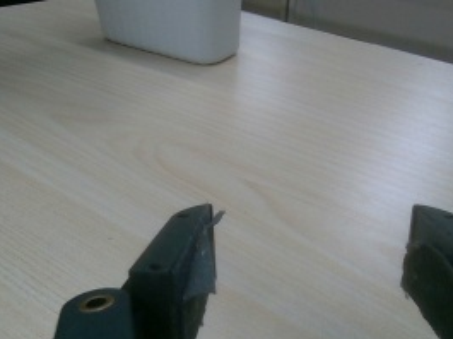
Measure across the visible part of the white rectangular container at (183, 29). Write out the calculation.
Real size ~ 14.3 cm
Opposite edges: (103, 31), (238, 31)
Size in pixels = 238 - 103 = 135 px
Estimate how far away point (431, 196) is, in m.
0.23
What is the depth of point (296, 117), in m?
0.29
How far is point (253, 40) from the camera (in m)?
0.44
